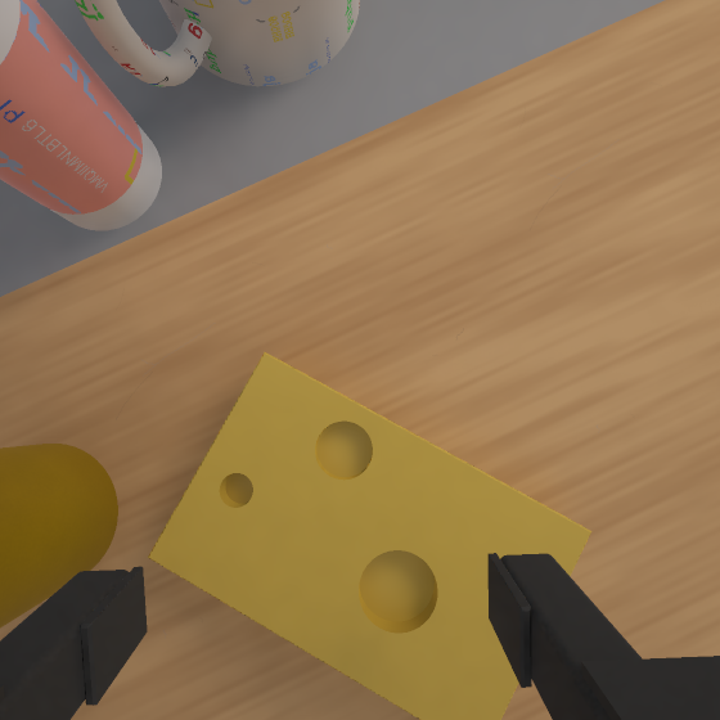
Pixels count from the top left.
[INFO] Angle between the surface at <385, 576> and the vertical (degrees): 90 degrees
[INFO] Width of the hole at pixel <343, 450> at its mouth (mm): 18 mm
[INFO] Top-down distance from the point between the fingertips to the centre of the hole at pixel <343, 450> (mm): 27 mm
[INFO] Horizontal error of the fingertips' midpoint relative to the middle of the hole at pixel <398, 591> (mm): 26 mm
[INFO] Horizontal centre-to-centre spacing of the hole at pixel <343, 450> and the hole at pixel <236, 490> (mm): 36 mm
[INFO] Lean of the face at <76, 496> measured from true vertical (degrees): 1 degree
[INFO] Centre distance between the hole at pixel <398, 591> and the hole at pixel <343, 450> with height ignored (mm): 46 mm
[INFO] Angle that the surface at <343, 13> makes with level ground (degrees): 89 degrees
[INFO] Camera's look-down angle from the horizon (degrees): 84 degrees
